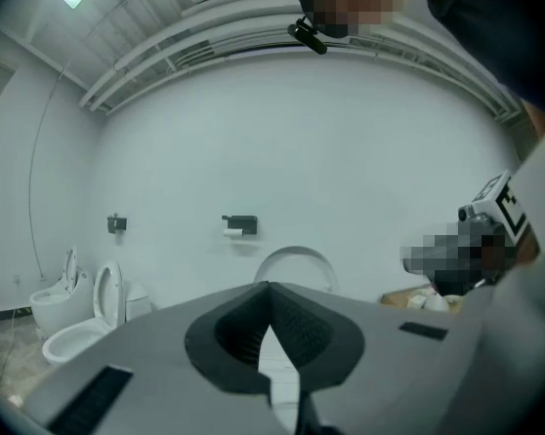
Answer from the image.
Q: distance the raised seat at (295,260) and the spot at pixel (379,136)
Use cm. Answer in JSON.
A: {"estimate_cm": 98.0}
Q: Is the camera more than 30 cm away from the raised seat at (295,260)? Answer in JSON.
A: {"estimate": true}
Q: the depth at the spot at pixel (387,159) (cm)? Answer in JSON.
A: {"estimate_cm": 78.1}
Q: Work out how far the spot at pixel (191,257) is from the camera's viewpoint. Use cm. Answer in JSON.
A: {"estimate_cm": 85.7}
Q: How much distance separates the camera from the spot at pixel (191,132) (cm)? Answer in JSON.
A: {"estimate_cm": 93.4}
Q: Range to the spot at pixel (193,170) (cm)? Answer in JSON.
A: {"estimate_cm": 90.3}
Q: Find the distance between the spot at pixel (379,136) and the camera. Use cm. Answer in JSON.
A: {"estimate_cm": 79.5}
